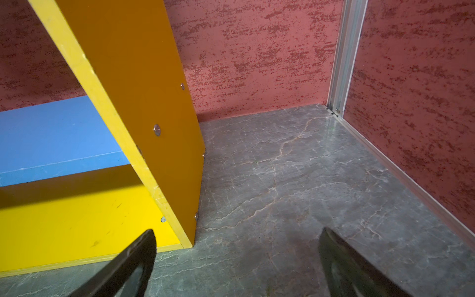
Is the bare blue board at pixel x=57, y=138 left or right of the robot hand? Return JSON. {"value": "left"}
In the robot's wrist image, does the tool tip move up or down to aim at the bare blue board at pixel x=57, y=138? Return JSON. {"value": "up"}
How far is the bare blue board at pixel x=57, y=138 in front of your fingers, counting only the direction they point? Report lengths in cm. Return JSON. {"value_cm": 8.3}
